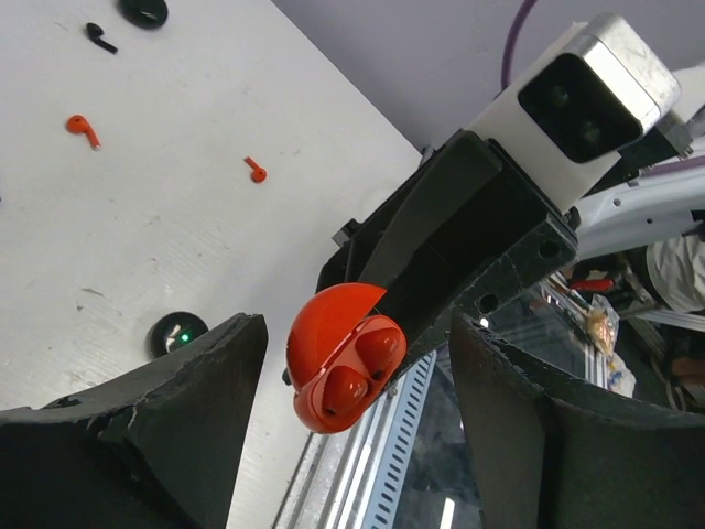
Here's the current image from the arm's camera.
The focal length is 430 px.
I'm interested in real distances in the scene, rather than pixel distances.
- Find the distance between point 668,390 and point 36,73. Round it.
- approximately 3.40 meters
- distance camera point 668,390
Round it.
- approximately 2.71 meters
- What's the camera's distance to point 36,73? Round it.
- approximately 0.38 meters
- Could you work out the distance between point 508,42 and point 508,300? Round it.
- approximately 0.53 meters
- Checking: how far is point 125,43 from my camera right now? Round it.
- approximately 0.44 meters
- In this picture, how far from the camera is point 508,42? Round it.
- approximately 0.58 meters
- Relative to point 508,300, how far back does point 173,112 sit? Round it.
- approximately 0.27 meters
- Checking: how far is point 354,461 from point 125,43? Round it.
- approximately 0.49 meters
